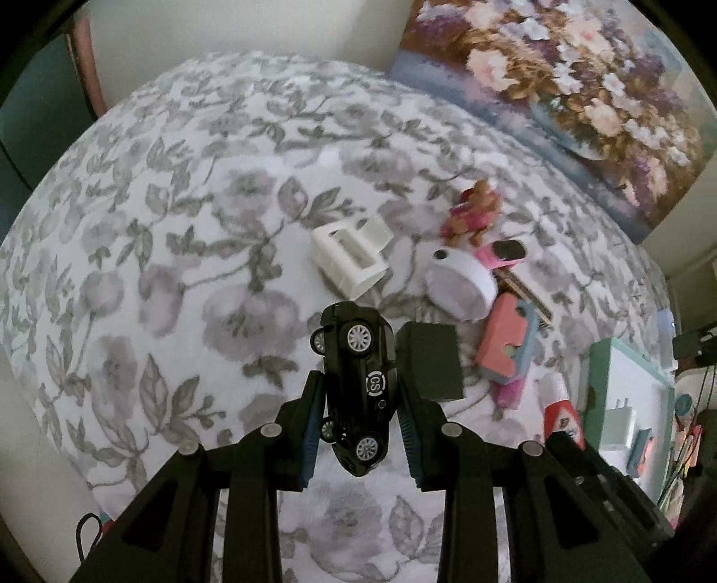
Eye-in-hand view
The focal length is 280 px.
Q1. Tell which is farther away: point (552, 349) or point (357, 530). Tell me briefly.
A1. The farther one is point (552, 349).

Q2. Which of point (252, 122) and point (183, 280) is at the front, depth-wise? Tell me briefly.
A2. Should be point (183, 280).

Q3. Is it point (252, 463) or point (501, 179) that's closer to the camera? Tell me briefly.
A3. Closer: point (252, 463)

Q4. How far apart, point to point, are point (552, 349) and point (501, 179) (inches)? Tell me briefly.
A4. approx 8.6 inches

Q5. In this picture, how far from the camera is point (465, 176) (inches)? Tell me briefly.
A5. Point (465, 176) sits about 10.9 inches away.

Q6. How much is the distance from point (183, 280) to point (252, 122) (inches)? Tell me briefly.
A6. Somewhere around 8.7 inches.

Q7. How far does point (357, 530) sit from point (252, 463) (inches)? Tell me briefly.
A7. Roughly 5.7 inches in a straight line.

